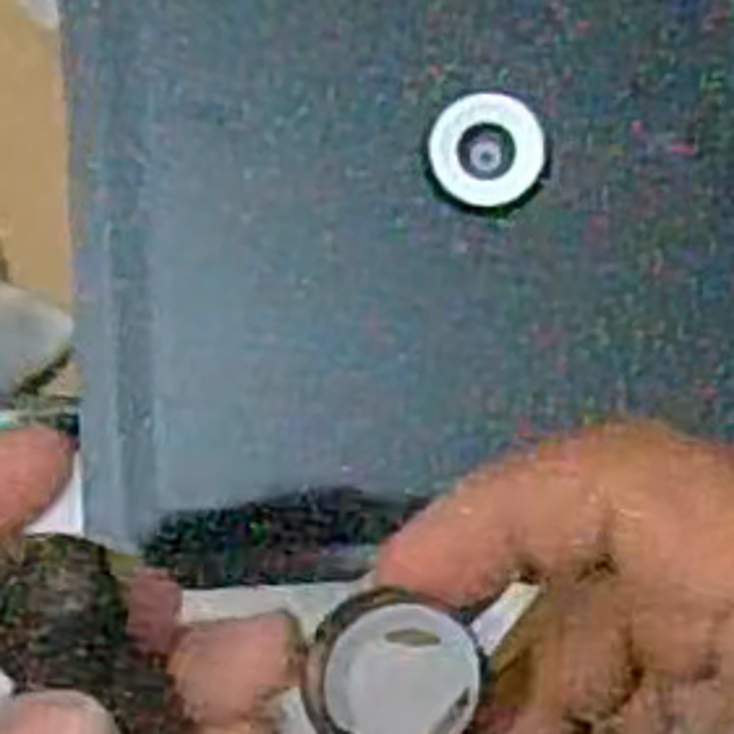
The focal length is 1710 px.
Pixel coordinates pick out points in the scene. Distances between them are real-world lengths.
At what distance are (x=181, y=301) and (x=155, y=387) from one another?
0.069 ft

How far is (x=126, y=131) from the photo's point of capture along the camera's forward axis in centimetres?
40.4

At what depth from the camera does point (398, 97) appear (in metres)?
0.421

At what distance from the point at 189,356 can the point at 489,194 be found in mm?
80

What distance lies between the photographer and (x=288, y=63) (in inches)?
16.42

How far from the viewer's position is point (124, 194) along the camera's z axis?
0.403 meters

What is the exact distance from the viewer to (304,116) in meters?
0.417

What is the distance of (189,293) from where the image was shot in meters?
0.406

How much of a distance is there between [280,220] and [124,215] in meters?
0.038

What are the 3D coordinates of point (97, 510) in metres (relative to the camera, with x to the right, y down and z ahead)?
(-0.062, 0.033, 0.395)

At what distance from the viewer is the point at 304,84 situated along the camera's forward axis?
0.417 m

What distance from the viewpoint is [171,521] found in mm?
402

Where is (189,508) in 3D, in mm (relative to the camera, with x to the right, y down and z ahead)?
(-42, 33, 404)

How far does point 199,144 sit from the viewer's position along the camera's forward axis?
41.0cm

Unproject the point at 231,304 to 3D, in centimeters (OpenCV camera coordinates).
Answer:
(-3.2, -1.5, 41.0)
